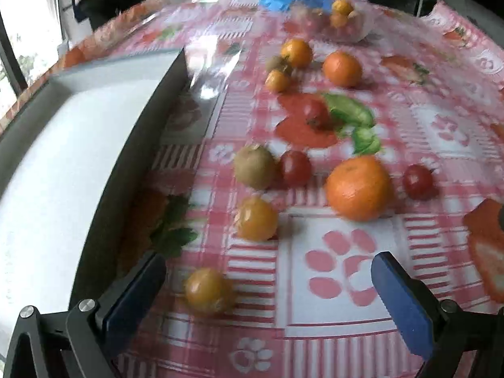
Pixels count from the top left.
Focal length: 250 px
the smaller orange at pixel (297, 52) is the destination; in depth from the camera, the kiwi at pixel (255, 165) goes farther
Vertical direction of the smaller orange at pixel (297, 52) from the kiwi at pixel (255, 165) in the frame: up
